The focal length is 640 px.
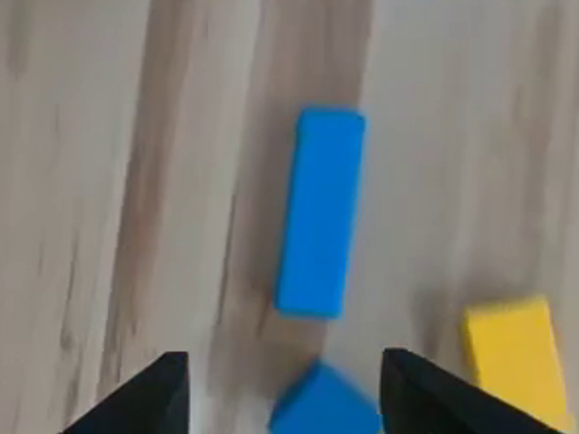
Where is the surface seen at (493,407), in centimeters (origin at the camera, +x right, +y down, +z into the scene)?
(2.6, 2.4, 8.2)

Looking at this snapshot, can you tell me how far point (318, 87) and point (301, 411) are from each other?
4.86 inches

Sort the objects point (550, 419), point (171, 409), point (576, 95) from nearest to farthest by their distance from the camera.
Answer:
1. point (171, 409)
2. point (550, 419)
3. point (576, 95)

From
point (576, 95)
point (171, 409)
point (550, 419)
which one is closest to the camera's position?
point (171, 409)

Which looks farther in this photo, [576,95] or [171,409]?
[576,95]

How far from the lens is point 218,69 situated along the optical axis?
0.840ft

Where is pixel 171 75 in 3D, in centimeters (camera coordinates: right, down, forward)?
(-4.8, -5.6, 25.6)

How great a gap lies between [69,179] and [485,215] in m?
0.164

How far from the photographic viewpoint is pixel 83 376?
0.818 ft

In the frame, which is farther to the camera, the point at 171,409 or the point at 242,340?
the point at 242,340

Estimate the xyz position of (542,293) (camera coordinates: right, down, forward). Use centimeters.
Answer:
(9.6, 3.0, 25.1)

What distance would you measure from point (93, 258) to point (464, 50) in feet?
0.545

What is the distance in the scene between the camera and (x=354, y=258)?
0.826ft

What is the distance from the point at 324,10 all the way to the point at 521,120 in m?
0.086

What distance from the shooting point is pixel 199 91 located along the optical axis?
10.07 inches

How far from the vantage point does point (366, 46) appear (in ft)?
0.840

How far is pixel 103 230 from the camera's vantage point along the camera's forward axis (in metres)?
0.253

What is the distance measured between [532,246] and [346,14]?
0.114 metres

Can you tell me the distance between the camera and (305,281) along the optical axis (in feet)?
0.777

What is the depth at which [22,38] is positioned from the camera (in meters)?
0.257

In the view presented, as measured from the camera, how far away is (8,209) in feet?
0.831

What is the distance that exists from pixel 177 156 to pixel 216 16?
5.7 centimetres
